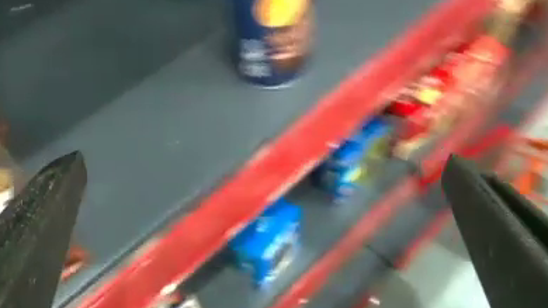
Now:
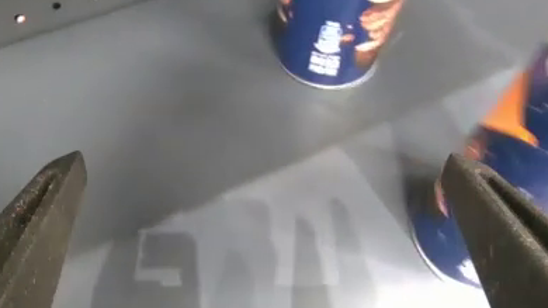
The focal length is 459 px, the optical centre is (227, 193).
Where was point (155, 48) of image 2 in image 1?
[111, 3]
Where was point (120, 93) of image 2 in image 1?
[98, 31]
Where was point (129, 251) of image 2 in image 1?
[129, 101]
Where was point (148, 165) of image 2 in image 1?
[126, 60]
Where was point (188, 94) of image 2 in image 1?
[139, 21]
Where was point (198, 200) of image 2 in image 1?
[160, 68]
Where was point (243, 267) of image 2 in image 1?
[194, 91]
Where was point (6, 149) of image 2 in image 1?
[43, 76]
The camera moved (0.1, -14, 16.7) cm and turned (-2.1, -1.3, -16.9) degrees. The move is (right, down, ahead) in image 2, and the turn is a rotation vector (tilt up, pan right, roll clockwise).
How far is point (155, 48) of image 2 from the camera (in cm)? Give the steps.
In image 1: (111, 3)
Lens distortion: small
With the camera's turn undone = (111, 3) rotated by (2.1, 1.3, 16.9) degrees = (183, -41)
Disparity in y = -41 − 48 = -89 px
Pixels from centre = -41 − 193 = -234 px
Depth = (focal length × move down − pixels from centre × move ahead) ÷ disparity = (459 × (-14) − (-234) × 16.7) ÷ (-89) = (-6426 − (-3907.8)) ÷ (-89) = -2518.2 ÷ (-89) = 28.3 cm
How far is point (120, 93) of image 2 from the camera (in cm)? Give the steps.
In image 1: (98, 31)
Lens distortion: small
With the camera's turn undone = (98, 31) rotated by (2.1, 1.3, 16.9) degrees = (163, -17)
Disparity in y = -17 − 93 = -110 px
Pixels from centre = -17 − 193 = -210 px
Depth = (focal length × move down − pixels from centre × move ahead) ÷ disparity = (459 × (-14) − (-210) × 16.7) ÷ (-110) = (-6426 − (-3507)) ÷ (-110) = -2919 ÷ (-110) = 26.5 cm
